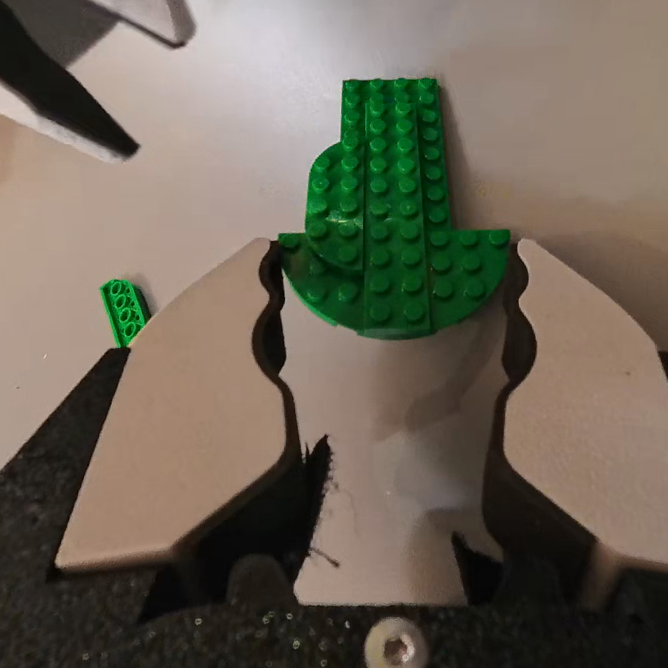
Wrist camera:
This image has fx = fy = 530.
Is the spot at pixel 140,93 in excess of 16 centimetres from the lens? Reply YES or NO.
YES
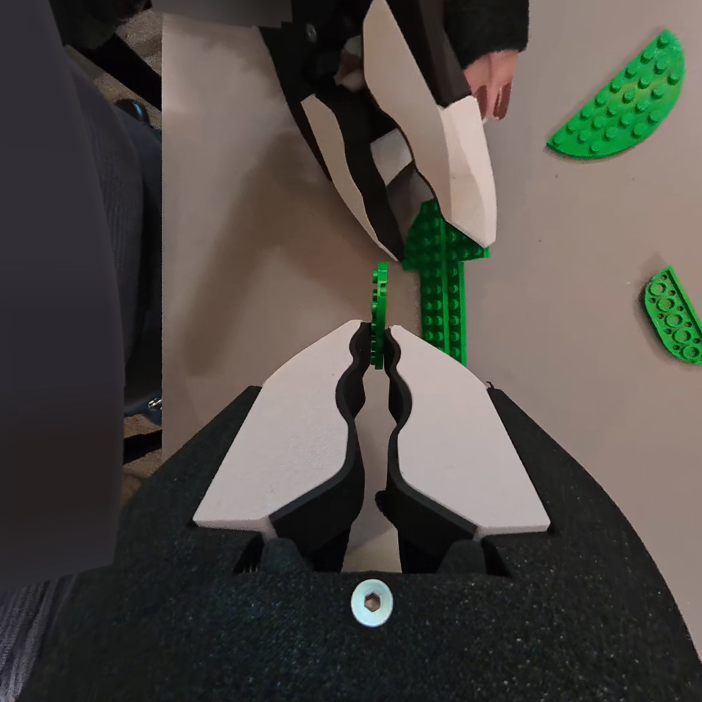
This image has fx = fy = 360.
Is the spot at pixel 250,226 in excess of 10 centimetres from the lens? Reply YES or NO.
YES
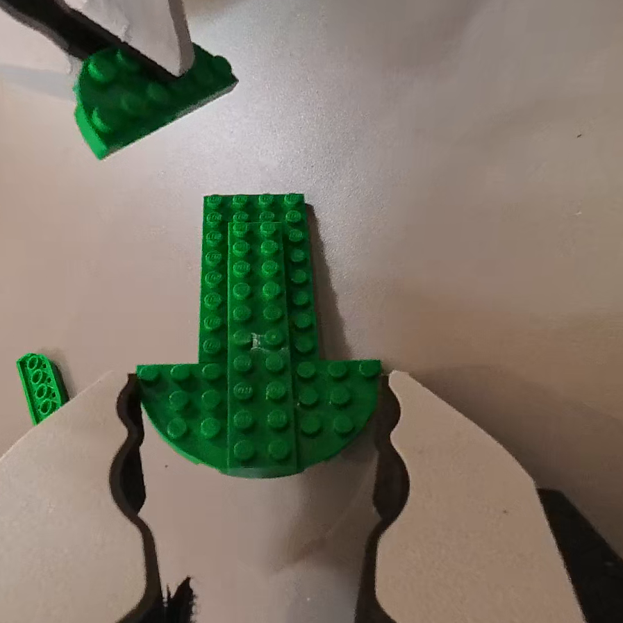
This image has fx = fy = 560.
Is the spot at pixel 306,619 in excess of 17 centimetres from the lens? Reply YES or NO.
NO
